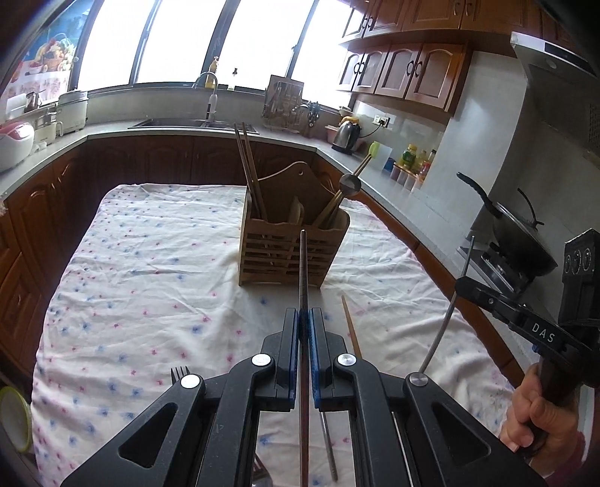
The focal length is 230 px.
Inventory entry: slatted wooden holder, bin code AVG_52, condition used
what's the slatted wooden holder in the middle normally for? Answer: It's for holding utensils such as chopsticks and spoons.
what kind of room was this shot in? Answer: It's a kitchen with wooden cabinets and a curved counter.
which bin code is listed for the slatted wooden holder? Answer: The listed bin code is AVG_52.
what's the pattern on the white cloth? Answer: small scattered pink and blue specks
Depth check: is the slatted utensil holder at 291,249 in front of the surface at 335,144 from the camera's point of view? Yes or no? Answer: yes
